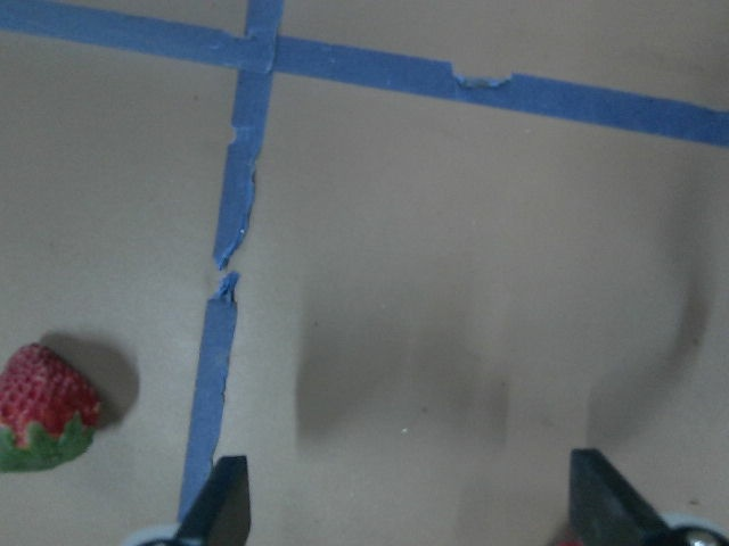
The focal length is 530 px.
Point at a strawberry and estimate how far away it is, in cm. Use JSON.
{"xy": [49, 404], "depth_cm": 14.8}
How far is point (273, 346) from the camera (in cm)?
16.2
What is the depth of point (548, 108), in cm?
14.7
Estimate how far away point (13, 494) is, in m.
0.176
